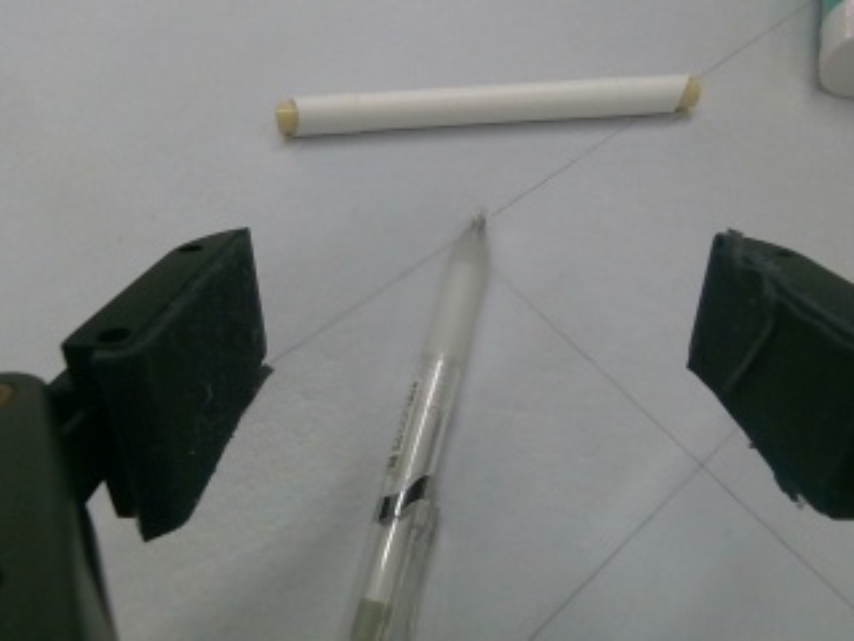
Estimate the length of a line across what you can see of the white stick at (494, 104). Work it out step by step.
Physical span ≈ 14.6 cm
Edge pixels: (276, 118), (699, 92)
Apparent span = √((699 - 276)² + (118 - 92)²) = 424 px
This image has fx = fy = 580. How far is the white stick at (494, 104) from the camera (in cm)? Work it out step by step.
Distance = focal length · physical span / apparent span = 580 · 14.6 / 424 = 20.0 cm
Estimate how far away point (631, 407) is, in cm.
15.1
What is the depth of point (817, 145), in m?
0.20
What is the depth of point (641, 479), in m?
0.14
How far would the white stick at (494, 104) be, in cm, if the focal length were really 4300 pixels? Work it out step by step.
Distance = focal length · physical span / apparent span = 4300 · 14.6 / 424 = 148.1 cm
